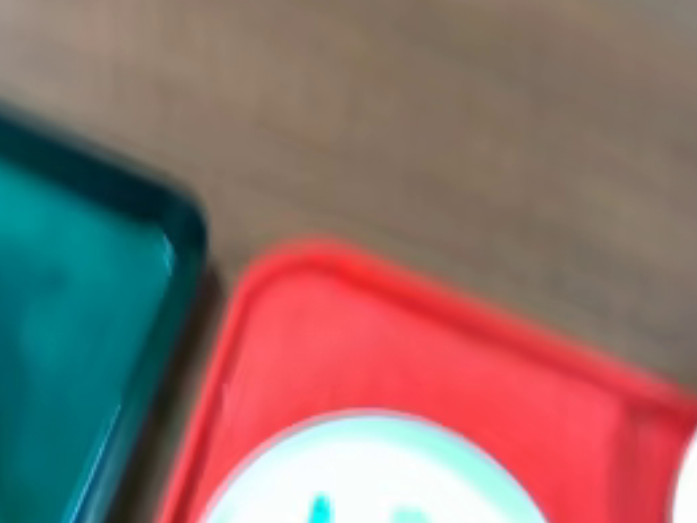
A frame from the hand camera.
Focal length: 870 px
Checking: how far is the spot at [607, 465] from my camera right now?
45.7 cm.
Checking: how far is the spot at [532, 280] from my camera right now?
49.0 cm.
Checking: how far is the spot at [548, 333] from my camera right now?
46.1 cm.
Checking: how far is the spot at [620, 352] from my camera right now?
49.3 cm.
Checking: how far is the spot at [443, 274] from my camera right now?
46.9 cm.
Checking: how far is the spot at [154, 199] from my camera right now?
39.2 cm.
